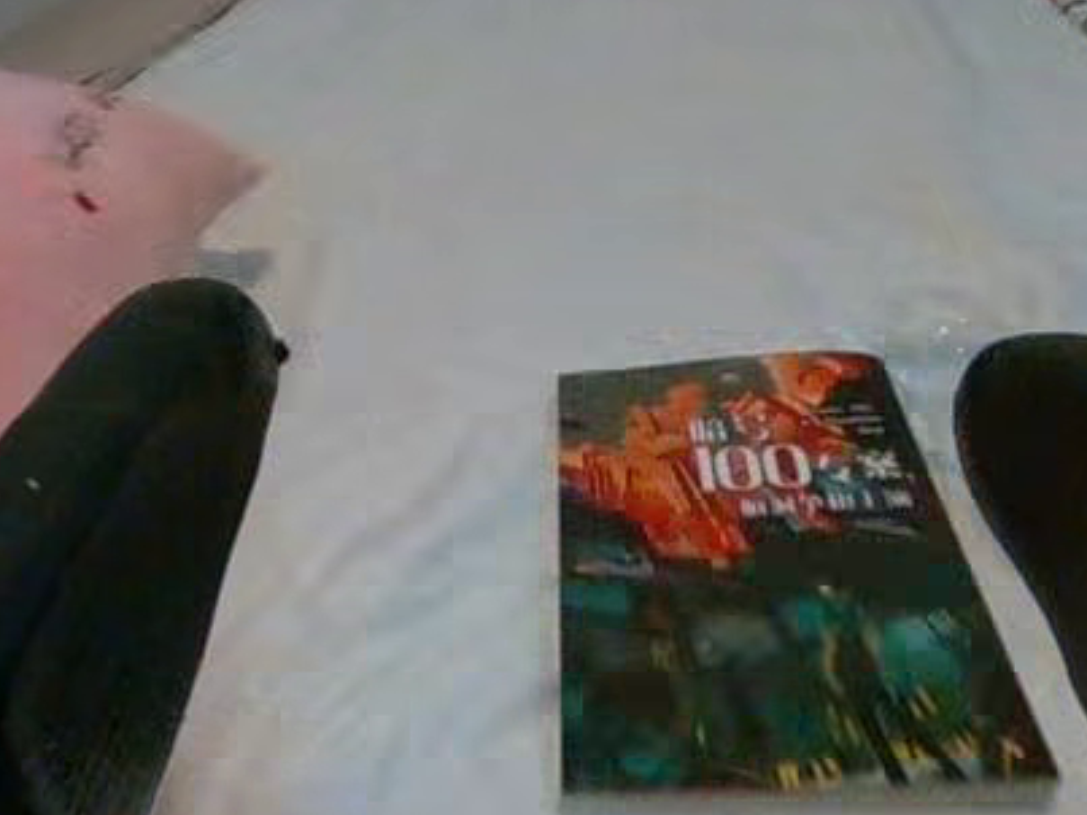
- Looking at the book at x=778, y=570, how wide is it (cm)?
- About 14.6 cm.
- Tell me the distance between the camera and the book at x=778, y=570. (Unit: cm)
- About 39.6 cm.
